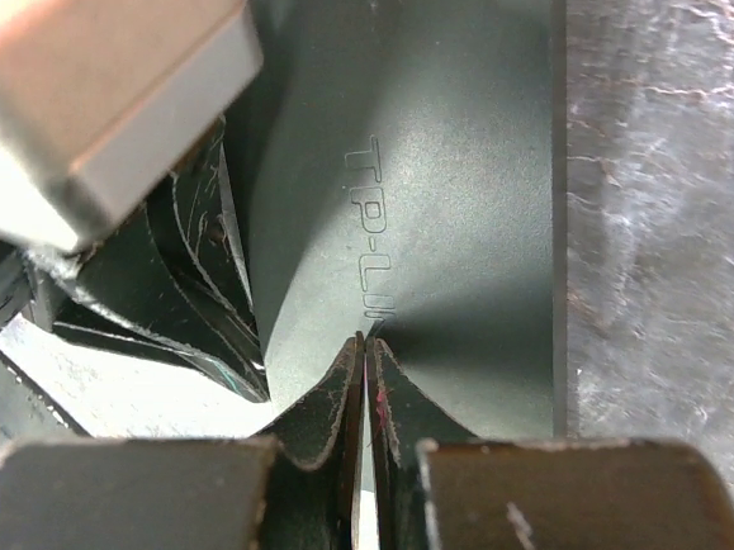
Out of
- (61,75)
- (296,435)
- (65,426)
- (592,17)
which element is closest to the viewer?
(61,75)

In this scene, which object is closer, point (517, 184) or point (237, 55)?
point (237, 55)

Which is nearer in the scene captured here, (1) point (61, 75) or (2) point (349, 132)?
(1) point (61, 75)

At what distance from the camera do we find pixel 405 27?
12.3cm

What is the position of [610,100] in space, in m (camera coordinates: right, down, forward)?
(0.062, -0.044, 0.125)

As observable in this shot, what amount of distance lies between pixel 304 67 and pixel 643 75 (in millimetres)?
87

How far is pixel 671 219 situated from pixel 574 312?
1.41 inches

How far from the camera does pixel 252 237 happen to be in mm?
158

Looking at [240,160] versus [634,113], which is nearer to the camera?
[634,113]

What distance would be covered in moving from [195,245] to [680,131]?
0.13 metres

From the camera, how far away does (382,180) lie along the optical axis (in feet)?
0.45

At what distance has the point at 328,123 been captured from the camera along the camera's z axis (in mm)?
138

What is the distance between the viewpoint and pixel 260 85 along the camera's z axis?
14.3 cm

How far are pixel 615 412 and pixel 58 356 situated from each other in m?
0.30

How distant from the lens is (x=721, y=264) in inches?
4.87

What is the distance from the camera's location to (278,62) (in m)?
0.14

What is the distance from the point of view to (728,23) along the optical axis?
11.0 centimetres

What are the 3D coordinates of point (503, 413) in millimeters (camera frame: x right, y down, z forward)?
(39, 40, 141)

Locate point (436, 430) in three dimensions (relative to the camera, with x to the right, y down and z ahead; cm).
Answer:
(1.1, 2.5, 8.1)

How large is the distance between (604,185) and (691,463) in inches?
4.46

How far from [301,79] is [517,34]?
58 mm

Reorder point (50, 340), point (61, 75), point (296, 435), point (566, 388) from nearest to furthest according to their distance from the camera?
point (61, 75)
point (296, 435)
point (566, 388)
point (50, 340)

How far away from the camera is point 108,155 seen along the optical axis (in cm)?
5.6
